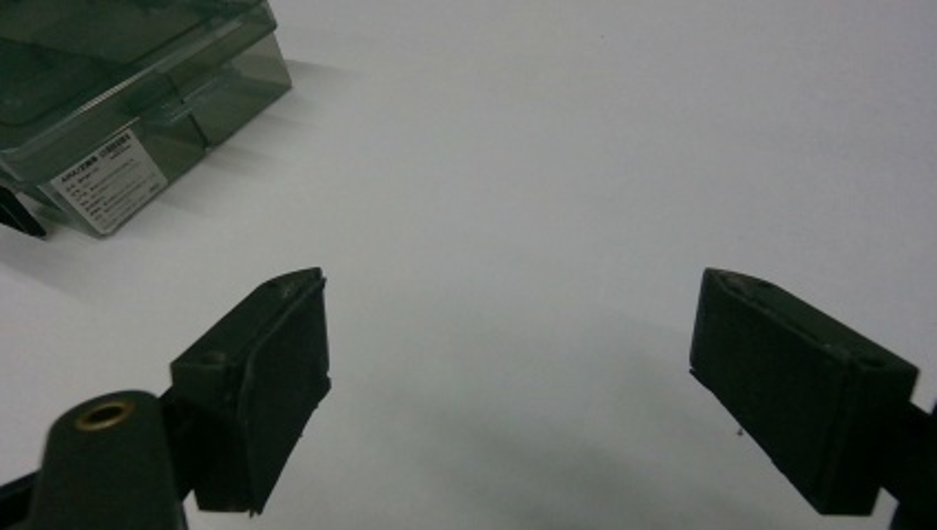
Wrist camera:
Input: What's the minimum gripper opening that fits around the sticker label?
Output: My estimate is 1.3 inches.
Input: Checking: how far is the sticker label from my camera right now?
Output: That's 7.5 inches.
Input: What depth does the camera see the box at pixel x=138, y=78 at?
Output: 7.4 inches, roughly.
